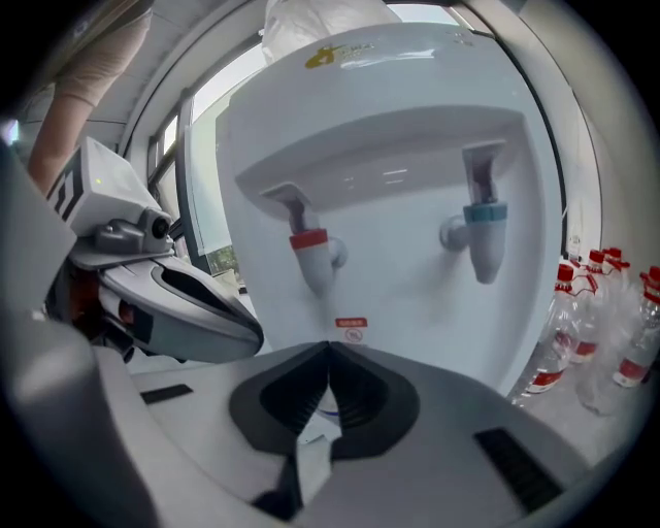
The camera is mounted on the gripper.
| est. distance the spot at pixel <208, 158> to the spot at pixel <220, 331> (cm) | 146.7 |
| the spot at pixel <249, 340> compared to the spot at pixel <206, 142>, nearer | spot at pixel <249, 340> |
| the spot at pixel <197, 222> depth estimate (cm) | 104.6 |
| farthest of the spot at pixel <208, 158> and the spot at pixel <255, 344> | spot at pixel <208, 158> |
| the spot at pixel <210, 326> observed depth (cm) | 7.3 |
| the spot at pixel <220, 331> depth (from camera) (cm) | 7.6 |
